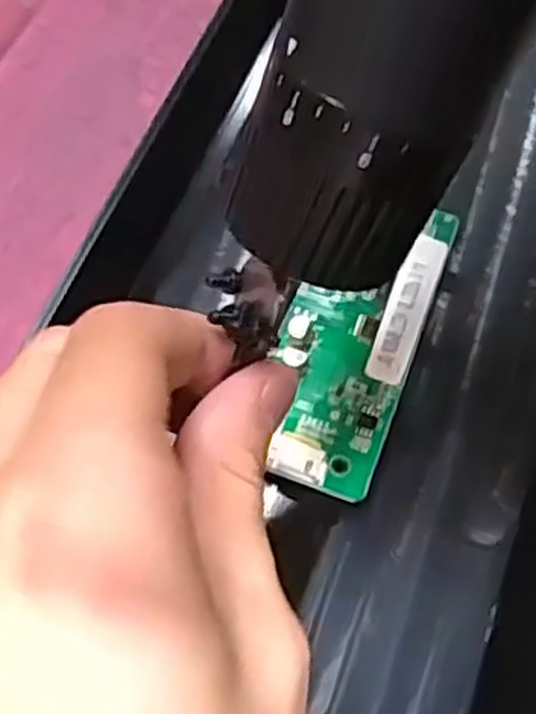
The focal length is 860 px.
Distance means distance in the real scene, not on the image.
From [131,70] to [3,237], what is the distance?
0.082m

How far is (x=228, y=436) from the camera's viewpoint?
159 mm

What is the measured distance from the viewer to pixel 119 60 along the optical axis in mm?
309

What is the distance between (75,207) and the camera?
27.8cm

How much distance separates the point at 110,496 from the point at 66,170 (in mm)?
197

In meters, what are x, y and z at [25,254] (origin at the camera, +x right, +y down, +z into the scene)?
(-0.078, -0.033, 0.270)

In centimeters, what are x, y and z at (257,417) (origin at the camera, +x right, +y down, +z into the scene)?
(-0.2, 1.1, 16.3)

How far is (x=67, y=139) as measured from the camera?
291 mm

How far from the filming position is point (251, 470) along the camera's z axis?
158mm

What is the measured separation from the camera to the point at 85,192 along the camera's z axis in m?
0.281

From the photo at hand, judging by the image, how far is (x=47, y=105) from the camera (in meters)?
0.298

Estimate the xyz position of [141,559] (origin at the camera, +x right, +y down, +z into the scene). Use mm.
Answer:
(-16, 25, 110)

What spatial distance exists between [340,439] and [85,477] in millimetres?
127

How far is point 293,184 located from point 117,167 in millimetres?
169

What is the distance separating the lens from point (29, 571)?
0.345 feet

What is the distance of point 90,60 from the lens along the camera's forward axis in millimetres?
309

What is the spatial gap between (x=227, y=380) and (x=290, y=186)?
47 millimetres

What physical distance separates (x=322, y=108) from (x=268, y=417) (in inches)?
2.49
